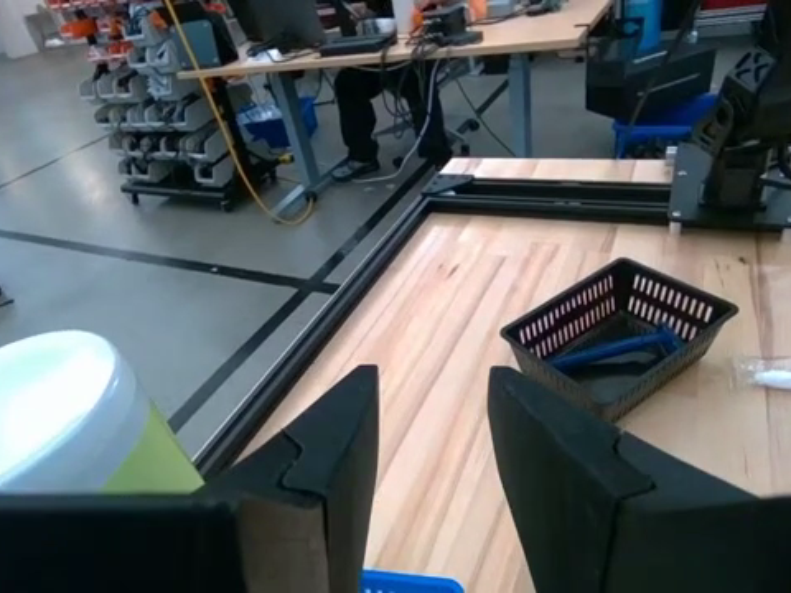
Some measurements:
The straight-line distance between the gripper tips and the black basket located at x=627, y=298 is 447 millimetres.
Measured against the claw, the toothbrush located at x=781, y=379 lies right.
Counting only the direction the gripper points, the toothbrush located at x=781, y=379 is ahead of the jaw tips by 272 millimetres.
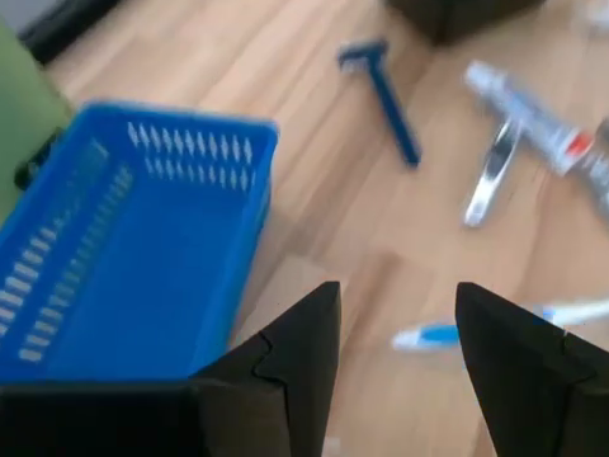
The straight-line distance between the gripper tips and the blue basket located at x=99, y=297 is 200 millimetres.
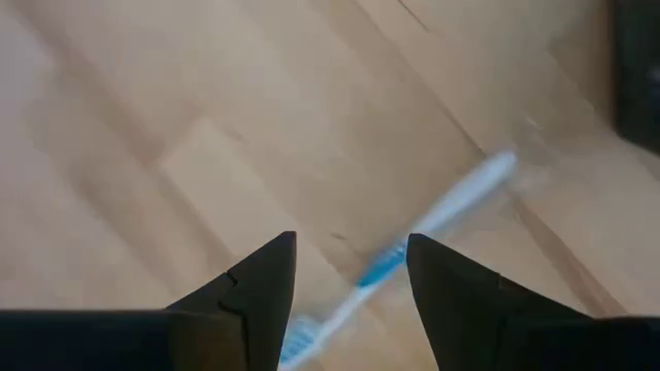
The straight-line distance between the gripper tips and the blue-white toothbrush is 97 millimetres.
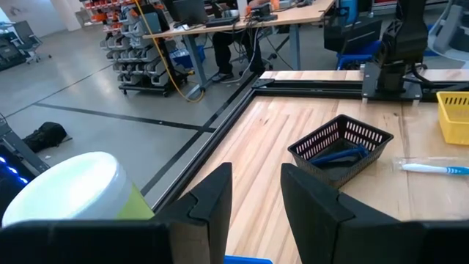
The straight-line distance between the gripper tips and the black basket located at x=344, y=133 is 448 millimetres.
